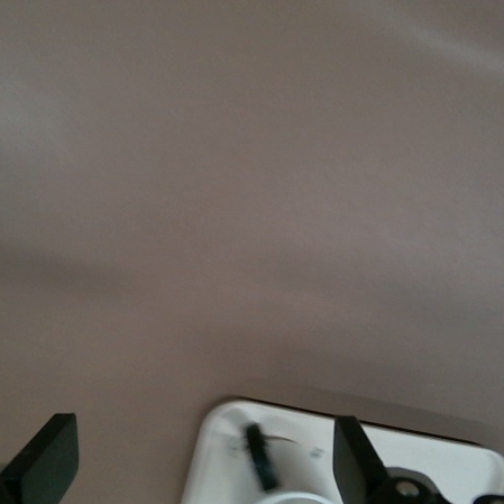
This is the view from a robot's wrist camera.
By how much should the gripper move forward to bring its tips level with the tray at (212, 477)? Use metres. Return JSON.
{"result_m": 0.226}
